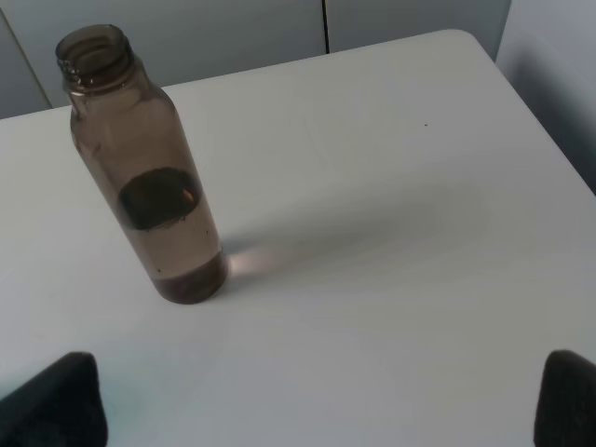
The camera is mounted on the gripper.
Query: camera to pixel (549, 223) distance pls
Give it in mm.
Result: 468
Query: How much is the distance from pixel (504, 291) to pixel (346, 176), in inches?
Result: 6.8
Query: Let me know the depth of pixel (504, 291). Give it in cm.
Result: 43.0
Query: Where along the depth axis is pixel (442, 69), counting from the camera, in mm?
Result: 613
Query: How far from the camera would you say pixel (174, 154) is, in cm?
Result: 33.3
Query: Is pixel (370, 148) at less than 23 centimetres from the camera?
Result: no
